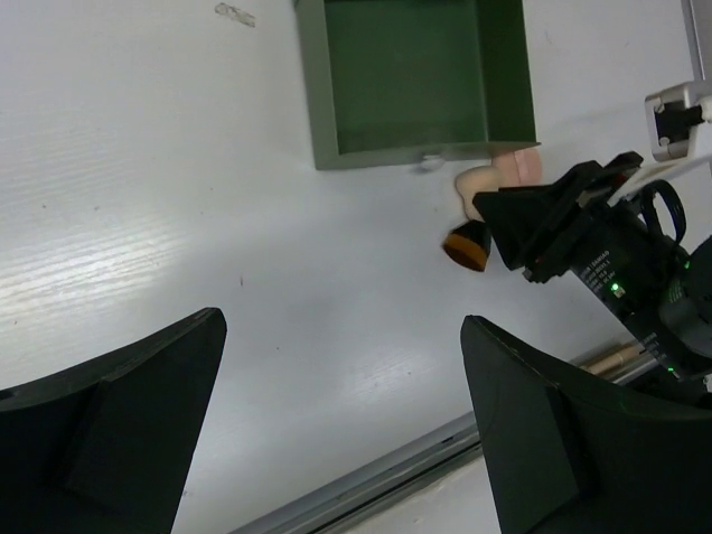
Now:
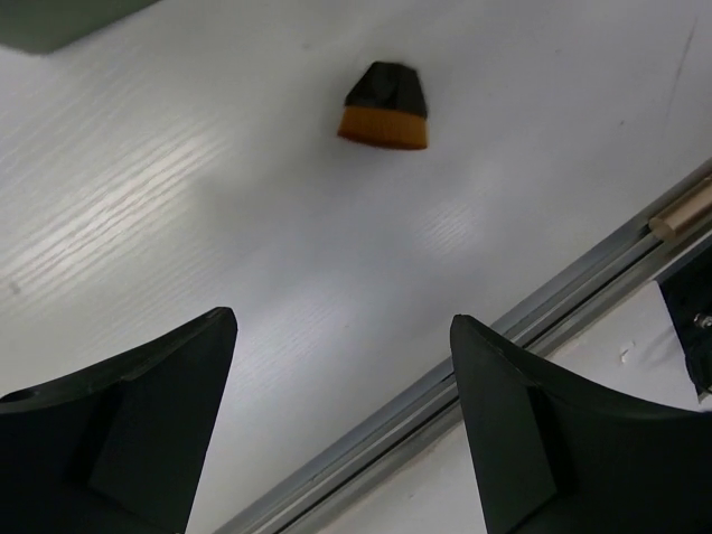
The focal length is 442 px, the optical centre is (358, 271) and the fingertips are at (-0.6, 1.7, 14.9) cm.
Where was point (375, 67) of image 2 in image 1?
[473, 222]
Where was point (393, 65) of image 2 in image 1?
[483, 223]
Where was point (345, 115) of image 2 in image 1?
[450, 238]
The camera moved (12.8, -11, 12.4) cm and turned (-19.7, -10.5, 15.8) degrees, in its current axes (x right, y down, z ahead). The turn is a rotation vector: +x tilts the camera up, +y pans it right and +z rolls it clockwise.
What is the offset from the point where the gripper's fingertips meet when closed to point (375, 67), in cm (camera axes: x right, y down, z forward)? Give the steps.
Match in image 1: (473, 222)
Lens distortion: small
With the camera's turn undone = (473, 222) rotated by (19.7, 10.5, -15.8) degrees = (540, -3)
Shift in x = 540 - 375 = 165 px
Pixels from centre = 540 - 358 = 182 px
Depth = (focal length * move right - pixels from centre * move ahead) / shift = (442 * 12.8 - 182 * 12.4) / 165 = (5657.6 - 2256.8) / 165 = 3400.8 / 165 = 20.6 cm
Right of the camera = (x - centre x) * depth / focal length = (375 - 358) * 20.6 / 442 = 0.8 cm
Down from the camera = (y - centre y) * depth / focal length = (67 - 271) * 20.6 / 442 = -9.5 cm
Offset = (right, down, depth) - fingertips = (0.8, -9.5, 20.6) - (-0.6, 1.7, 14.9) = (1.4, -11.2, 5.7) cm
Would the fingertips close on that exact spot? no
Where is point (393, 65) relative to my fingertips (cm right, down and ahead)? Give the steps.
Match in image 1: (483, 223)
Lens distortion: small
With the camera's turn undone = (483, 223) rotated by (19.7, 10.5, -15.8) degrees = (553, -6)
Shift in x = 553 - 393 = 160 px
Pixels from centre = 553 - 358 = 195 px
Depth = (focal length * move right - pixels from centre * move ahead) / shift = (442 * 12.8 - 195 * 12.4) / 160 = (5657.6 - 2418) / 160 = 3239.6 / 160 = 20.2 cm
Right of the camera = (x - centre x) * depth / focal length = (393 - 358) * 20.2 / 442 = 1.6 cm
Down from the camera = (y - centre y) * depth / focal length = (65 - 271) * 20.2 / 442 = -9.4 cm
Offset = (right, down, depth) - fingertips = (1.6, -9.4, 20.2) - (-0.6, 1.7, 14.9) = (2.2, -11.1, 5.3) cm
Would the fingertips close on that exact spot? no
